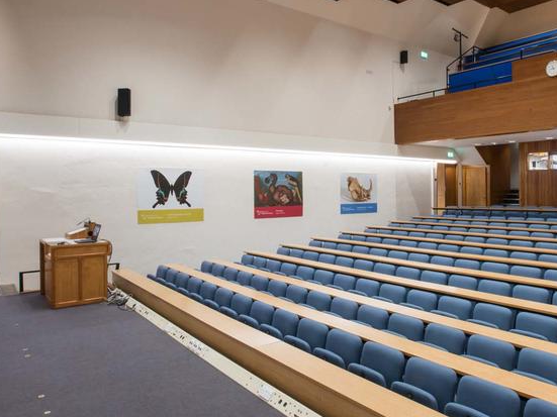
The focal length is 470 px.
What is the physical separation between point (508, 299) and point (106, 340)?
3.73 m

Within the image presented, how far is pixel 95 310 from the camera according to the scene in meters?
5.60

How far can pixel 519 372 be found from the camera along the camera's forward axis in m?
3.02

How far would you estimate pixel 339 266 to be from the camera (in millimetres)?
6785

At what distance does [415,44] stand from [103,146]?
9.01 m

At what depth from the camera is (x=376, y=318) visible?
4186mm

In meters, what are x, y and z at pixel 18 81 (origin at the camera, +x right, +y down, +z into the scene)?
(-4.04, -2.01, 7.57)

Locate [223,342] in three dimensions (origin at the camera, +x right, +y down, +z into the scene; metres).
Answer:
(-0.43, 1.08, 3.88)

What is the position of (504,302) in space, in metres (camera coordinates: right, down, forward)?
(2.05, 0.85, 4.09)

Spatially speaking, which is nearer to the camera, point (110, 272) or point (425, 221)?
point (110, 272)

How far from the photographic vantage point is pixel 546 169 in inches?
584

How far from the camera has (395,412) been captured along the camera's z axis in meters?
2.29

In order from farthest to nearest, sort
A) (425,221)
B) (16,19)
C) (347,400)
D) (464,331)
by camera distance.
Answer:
(425,221), (16,19), (464,331), (347,400)

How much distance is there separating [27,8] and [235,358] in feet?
22.5

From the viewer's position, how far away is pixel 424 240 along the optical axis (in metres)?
8.11

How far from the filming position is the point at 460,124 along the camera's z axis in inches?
427

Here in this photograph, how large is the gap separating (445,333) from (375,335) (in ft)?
1.86

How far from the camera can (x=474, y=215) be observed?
11990mm

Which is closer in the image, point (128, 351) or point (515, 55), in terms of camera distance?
point (128, 351)

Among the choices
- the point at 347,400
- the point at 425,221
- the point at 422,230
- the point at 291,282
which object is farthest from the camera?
the point at 425,221

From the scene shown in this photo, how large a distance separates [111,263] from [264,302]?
184 inches

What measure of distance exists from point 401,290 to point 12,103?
21.3 ft
